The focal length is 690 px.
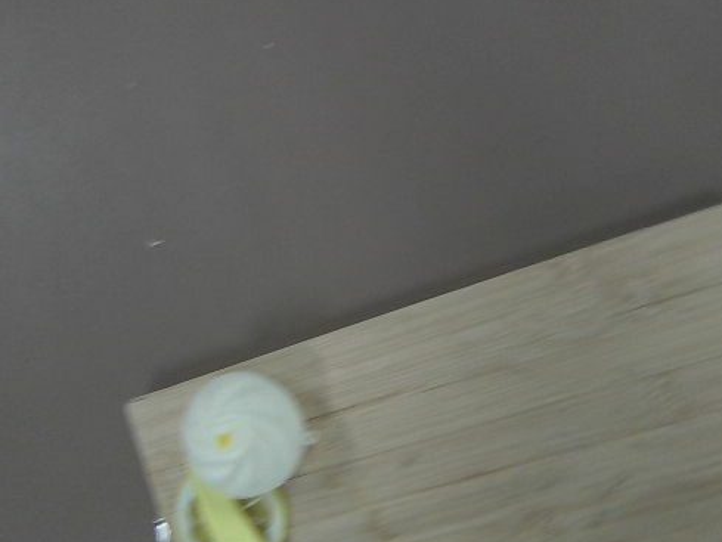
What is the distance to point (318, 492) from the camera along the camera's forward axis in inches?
13.61

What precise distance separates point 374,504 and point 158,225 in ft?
0.631

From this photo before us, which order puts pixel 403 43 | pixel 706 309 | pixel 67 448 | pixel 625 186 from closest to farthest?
pixel 706 309, pixel 625 186, pixel 403 43, pixel 67 448

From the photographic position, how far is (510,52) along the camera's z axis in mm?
347

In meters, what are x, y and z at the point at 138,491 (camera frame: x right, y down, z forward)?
(-0.124, 0.122, 0.385)

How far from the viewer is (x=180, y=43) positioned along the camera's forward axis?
0.392 metres

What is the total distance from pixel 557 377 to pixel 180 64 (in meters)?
0.266

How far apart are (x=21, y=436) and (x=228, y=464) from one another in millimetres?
164

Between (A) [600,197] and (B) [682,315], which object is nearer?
(B) [682,315]

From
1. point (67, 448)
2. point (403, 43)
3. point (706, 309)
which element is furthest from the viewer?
point (67, 448)

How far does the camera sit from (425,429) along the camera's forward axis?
33.5cm

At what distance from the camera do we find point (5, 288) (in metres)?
0.413

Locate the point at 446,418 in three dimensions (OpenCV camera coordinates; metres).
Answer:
(0.041, 0.071, 0.332)

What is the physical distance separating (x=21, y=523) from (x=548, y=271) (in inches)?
13.01

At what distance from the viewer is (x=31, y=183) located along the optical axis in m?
0.412

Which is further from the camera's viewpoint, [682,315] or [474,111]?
[474,111]

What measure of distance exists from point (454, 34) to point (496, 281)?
0.131m

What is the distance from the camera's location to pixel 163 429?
367mm

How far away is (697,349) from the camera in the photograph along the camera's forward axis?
12.12 inches

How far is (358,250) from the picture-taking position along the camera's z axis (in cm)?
36.1

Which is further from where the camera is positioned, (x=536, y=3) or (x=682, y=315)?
(x=536, y=3)

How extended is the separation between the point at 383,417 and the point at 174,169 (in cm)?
18.1

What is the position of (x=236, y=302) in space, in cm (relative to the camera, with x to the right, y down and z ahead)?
(-6.8, 1.7, 37.7)
